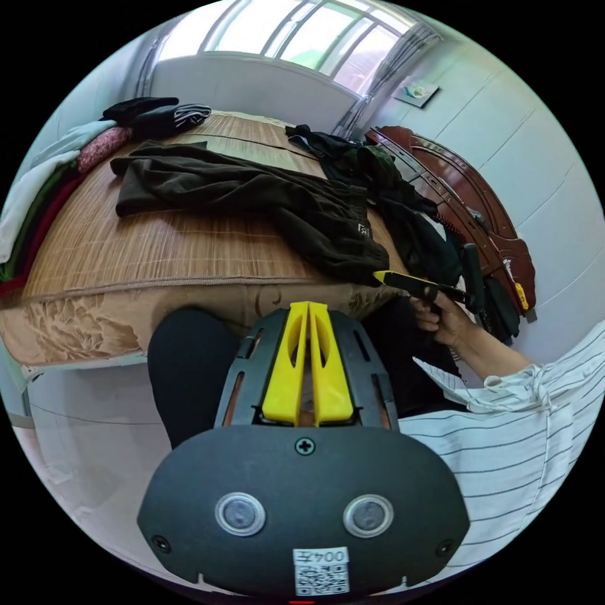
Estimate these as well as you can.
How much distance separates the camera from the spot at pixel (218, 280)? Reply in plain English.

Roughly 10.5 inches.

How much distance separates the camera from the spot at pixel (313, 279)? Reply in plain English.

Roughly 14.1 inches.

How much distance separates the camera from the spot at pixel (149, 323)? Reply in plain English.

Roughly 8.7 inches.

